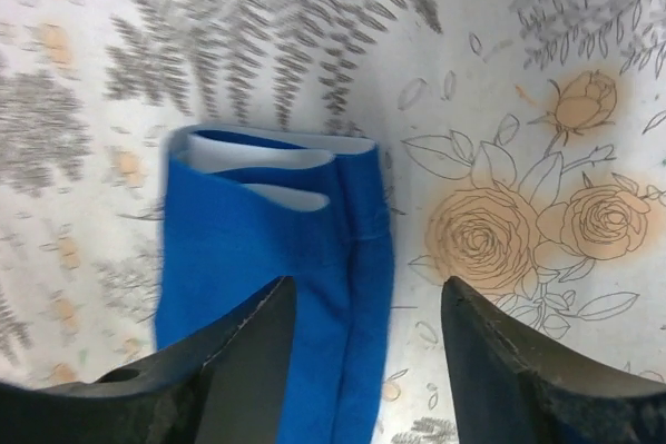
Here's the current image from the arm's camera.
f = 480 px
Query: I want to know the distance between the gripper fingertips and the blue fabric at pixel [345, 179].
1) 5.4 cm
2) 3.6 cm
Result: 2
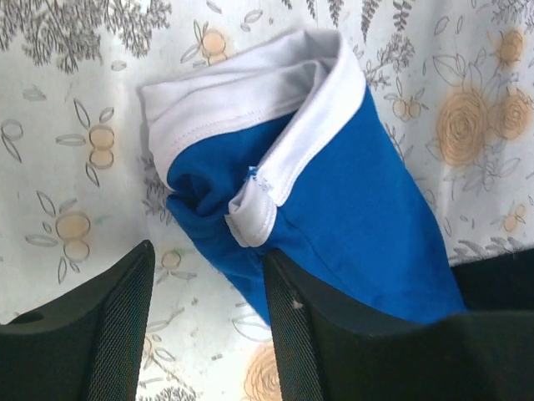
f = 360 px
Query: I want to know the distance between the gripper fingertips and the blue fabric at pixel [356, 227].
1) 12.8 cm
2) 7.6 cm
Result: 2
